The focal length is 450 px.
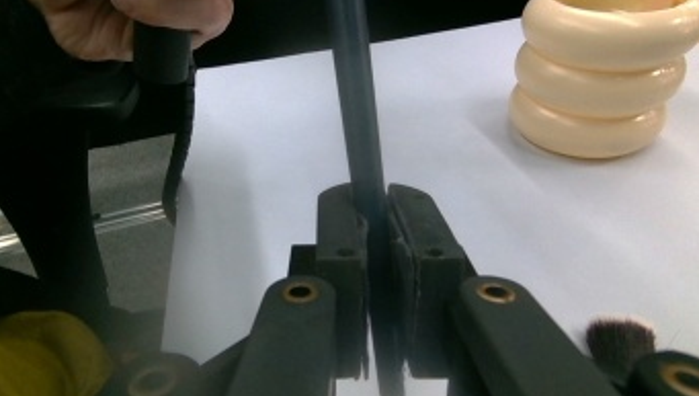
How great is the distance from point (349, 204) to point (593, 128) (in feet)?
0.851

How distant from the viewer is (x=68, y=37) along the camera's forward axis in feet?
0.650

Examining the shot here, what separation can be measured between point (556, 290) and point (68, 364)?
0.324 m

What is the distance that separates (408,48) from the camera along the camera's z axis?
50.5 centimetres

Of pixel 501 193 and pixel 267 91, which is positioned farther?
pixel 267 91

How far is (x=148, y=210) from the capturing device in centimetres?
149.9

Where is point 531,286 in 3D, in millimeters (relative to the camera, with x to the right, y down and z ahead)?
(95, 46, 237)

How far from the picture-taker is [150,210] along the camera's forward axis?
149.8cm

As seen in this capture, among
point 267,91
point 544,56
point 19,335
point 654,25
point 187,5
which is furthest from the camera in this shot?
point 267,91

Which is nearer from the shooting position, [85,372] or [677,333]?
[677,333]

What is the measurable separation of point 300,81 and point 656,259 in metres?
0.344

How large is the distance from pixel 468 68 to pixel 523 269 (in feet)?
0.865

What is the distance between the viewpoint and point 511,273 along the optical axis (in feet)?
0.800

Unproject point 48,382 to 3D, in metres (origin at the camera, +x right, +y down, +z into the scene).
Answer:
(-0.202, 0.124, 0.289)

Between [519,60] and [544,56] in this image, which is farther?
[519,60]

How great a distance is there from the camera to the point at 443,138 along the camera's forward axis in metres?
0.352

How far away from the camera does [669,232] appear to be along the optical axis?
0.843ft

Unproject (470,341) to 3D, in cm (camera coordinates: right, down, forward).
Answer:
(1.8, 2.1, 6.6)

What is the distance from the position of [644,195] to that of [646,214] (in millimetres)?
18

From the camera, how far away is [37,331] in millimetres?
323

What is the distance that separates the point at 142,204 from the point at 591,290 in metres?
1.552

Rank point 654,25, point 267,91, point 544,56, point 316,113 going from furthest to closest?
point 267,91, point 316,113, point 544,56, point 654,25

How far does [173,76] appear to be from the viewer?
19.5cm
